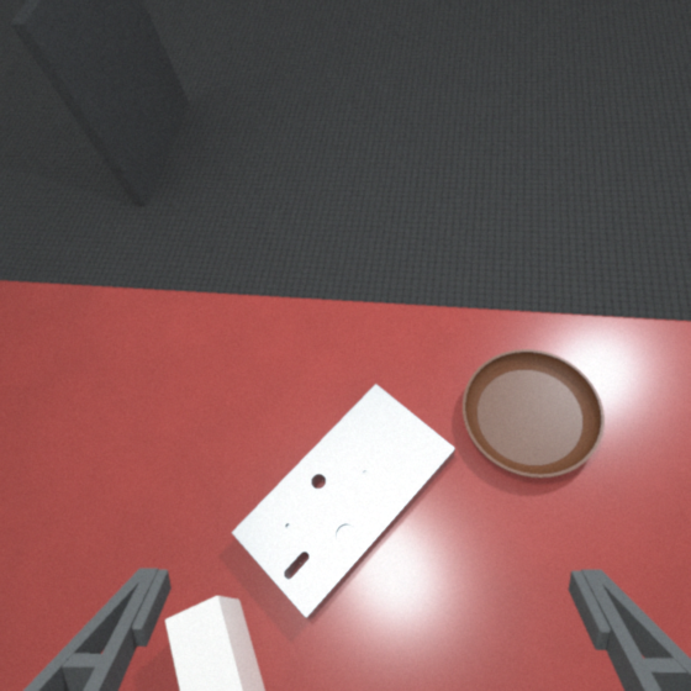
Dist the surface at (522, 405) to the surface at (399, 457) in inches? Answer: 5
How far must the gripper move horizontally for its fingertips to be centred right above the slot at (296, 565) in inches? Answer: 3
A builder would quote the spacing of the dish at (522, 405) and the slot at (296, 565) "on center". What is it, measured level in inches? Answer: 9
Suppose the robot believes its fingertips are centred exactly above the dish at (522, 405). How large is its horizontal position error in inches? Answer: 7
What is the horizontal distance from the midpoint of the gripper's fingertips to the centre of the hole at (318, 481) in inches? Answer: 5
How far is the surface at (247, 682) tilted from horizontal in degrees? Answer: 90
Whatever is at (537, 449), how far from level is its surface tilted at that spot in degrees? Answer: 0
